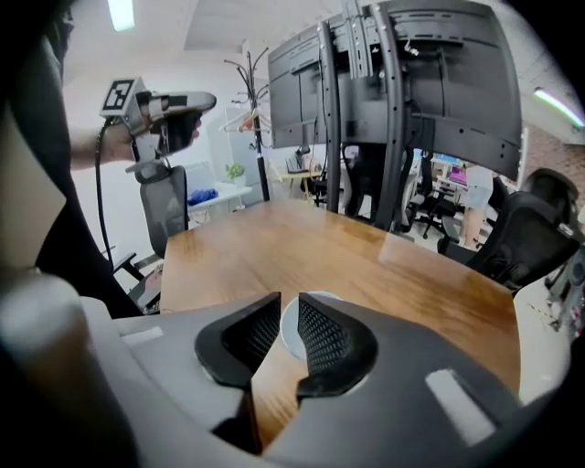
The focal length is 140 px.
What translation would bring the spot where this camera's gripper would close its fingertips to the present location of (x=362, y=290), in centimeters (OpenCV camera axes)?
(13.6, 5.9, 12.2)

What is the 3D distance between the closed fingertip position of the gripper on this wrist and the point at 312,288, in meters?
0.16

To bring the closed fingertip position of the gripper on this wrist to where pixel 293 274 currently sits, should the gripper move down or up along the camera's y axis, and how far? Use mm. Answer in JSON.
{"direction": "down", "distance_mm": 41}

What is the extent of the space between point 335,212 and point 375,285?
358 millimetres

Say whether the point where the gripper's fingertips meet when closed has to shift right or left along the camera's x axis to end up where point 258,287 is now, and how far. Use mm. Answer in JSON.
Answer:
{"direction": "left", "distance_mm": 62}

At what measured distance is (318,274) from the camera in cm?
27.3

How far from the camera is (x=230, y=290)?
0.827 ft

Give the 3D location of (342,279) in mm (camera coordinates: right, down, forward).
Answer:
(98, 98, 257)

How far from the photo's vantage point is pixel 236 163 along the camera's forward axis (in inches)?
48.72

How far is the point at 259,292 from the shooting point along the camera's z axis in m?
0.25

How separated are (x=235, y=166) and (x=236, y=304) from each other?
3.499 ft

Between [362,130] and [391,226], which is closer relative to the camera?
[362,130]

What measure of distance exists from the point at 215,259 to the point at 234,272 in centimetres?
9.0

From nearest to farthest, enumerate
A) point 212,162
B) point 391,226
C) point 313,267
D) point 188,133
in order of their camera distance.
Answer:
point 188,133
point 313,267
point 391,226
point 212,162

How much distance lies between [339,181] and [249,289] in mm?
459

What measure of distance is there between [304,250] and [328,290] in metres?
0.12

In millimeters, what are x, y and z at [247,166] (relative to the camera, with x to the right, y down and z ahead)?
(-483, -668, 1336)

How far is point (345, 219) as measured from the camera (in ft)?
1.55

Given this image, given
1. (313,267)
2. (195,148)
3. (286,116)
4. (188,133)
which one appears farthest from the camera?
(195,148)

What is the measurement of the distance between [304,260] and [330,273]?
0.226ft

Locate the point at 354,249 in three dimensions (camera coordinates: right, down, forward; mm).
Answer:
(154, 50, 328)

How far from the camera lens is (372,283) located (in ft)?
0.77

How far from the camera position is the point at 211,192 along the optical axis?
2.601ft

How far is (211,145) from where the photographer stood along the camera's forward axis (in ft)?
4.52

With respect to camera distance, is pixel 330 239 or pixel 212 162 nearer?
pixel 330 239

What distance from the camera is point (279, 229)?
1.472 feet

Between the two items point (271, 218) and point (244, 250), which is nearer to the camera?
point (244, 250)
